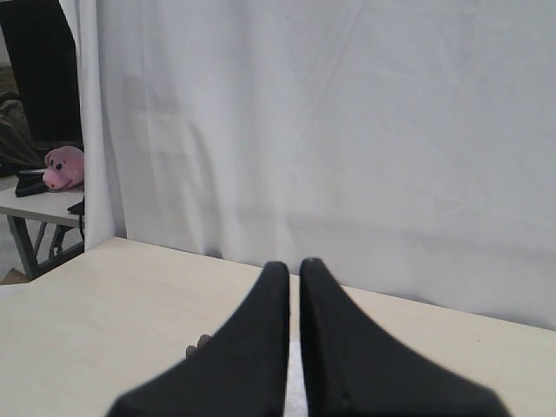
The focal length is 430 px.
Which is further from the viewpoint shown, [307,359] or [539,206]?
[539,206]

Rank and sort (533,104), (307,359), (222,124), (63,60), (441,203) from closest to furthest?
(307,359) < (533,104) < (441,203) < (222,124) < (63,60)

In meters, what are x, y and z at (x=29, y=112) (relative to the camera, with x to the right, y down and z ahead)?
(-0.648, -0.203, 1.129)

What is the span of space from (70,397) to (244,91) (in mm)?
502

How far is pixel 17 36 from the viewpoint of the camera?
1002mm

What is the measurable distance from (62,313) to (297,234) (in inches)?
16.44

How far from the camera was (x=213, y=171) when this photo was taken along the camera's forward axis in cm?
78.8

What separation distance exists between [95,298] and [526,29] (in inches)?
30.44

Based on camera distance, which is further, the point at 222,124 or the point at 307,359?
the point at 222,124

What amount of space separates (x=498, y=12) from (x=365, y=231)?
0.36m

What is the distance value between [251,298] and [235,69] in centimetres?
64.8

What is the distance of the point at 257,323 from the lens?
0.08 metres

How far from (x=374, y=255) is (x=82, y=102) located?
0.61 meters

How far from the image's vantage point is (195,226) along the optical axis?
85.8cm

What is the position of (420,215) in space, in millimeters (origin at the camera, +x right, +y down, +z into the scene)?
(222, 39, 662)

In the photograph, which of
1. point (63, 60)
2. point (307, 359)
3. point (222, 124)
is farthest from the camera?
point (63, 60)

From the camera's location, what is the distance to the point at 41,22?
96.9 centimetres

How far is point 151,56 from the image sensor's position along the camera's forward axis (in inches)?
29.52

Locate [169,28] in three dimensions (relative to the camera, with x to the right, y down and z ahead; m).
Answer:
(-0.178, -0.269, 0.716)

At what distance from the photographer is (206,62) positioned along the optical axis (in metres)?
0.71

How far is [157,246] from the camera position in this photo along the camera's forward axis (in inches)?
36.46

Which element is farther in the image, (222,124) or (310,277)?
(222,124)

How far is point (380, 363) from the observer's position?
0.07 meters
